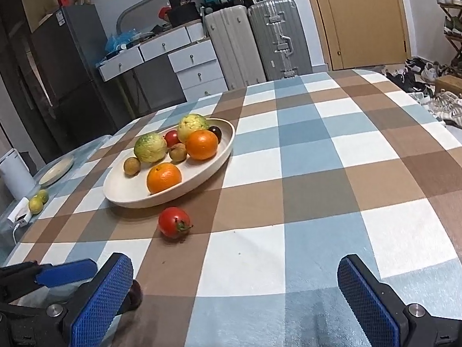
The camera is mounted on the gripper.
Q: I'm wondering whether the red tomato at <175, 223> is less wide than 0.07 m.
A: Yes.
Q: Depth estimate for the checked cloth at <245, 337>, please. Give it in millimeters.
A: About 136 mm.
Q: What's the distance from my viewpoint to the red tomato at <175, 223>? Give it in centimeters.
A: About 22 cm.
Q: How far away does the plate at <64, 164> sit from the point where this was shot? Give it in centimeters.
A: About 86 cm.
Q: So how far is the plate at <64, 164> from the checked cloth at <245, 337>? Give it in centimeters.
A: About 104 cm.
